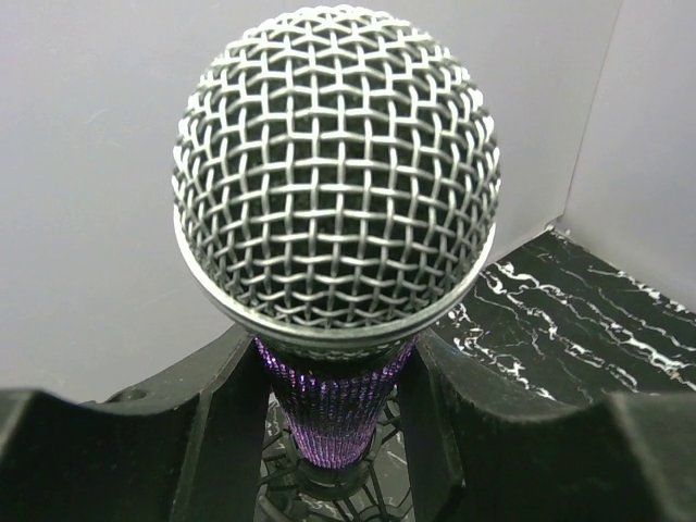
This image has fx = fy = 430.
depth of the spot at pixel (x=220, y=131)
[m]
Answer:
Roughly 0.061m.
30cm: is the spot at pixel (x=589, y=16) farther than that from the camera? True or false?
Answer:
true
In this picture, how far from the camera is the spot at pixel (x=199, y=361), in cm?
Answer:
It's roughly 9.3cm from the lens.
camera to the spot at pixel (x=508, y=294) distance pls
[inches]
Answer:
Roughly 25.0in from the viewpoint.
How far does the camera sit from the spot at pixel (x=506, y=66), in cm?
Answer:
About 47.6cm from the camera.
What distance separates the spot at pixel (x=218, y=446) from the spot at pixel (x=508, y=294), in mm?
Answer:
Just about 622mm.
